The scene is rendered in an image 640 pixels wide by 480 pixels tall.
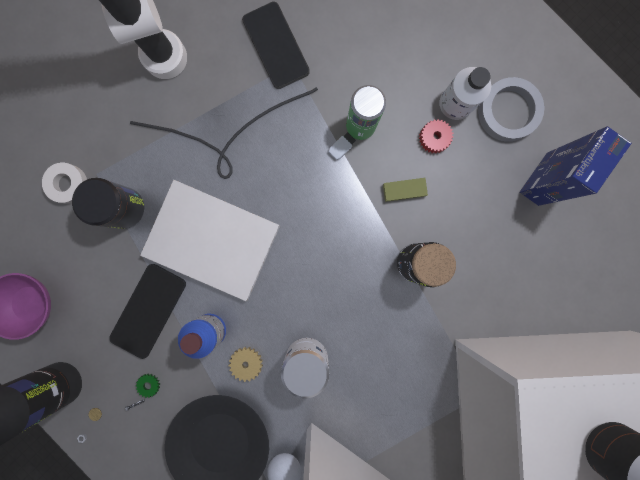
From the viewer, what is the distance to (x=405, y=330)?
827 mm

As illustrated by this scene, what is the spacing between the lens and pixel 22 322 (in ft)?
2.692

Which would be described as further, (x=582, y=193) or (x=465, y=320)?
(x=465, y=320)

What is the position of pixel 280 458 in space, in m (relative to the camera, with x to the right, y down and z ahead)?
(-0.066, 0.364, 0.784)

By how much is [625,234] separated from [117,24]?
2.933 feet

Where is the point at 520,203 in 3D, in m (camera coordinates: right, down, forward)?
(0.355, -0.065, 0.834)

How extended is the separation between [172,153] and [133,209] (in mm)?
125

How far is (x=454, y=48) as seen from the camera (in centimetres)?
84.1

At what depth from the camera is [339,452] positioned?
2.552ft

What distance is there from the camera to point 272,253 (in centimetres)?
83.0

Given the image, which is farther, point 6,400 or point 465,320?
point 465,320

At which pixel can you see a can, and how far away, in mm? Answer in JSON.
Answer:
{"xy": [305, 368], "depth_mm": 716}

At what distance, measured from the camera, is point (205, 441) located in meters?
0.818

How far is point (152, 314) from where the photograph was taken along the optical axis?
819mm

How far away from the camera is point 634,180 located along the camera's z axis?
83.5 cm

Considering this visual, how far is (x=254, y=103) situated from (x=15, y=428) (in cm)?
61.6

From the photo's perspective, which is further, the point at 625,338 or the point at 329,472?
the point at 625,338

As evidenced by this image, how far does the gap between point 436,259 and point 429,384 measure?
10.32 inches
